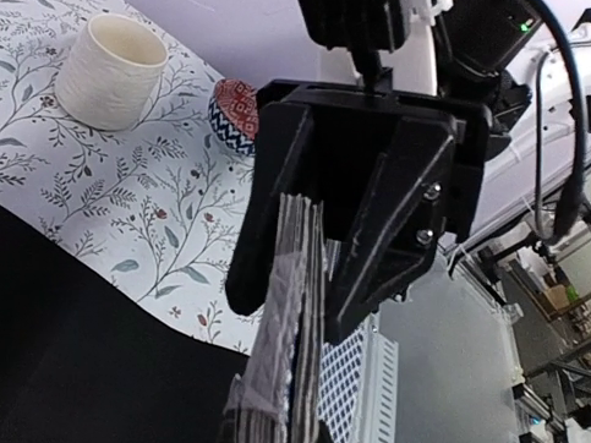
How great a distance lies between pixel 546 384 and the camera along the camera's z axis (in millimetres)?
2984

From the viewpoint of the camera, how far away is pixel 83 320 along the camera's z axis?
265 mm

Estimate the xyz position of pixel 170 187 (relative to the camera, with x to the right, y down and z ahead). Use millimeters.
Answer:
(-125, -34, 405)

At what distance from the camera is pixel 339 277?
0.376 feet

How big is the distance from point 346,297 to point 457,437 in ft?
1.676

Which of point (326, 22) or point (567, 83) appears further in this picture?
point (567, 83)

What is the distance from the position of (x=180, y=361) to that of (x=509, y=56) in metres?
0.301

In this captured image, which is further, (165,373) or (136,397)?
(165,373)

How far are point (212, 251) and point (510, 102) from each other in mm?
291

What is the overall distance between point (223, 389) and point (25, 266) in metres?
0.179

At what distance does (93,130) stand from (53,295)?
0.616ft

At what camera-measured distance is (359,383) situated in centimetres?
42.5

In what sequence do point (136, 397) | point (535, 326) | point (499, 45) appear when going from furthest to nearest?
point (535, 326), point (136, 397), point (499, 45)

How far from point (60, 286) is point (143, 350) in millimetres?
77

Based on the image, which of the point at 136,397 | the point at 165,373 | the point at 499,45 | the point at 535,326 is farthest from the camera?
the point at 535,326

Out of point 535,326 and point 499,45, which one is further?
point 535,326

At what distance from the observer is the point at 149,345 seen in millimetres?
290

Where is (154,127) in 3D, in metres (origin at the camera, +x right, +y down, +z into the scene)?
(-0.156, -0.105, 0.440)

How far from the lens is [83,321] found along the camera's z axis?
10.40 inches

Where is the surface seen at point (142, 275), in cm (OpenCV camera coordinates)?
(-12.5, 4.5, 32.4)

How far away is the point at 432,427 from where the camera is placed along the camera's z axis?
0.466 m

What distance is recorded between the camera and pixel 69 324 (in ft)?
0.835

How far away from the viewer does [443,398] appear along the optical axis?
523 mm
